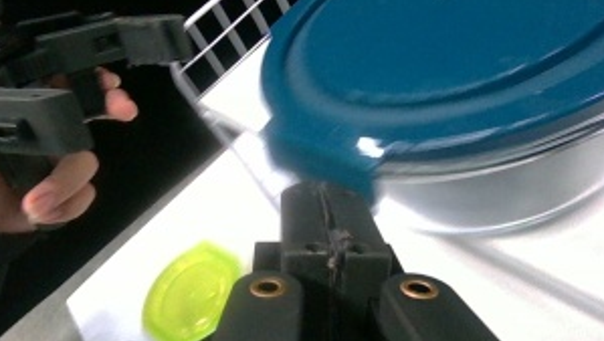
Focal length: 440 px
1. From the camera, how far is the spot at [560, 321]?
About 30.7 cm.
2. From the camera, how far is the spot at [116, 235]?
About 139.5 cm.
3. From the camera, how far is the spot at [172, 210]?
About 59.6 cm.
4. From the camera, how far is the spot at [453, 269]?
About 36.4 cm.
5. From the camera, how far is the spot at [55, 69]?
About 22.9 cm.
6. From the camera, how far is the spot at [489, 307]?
About 33.1 cm.
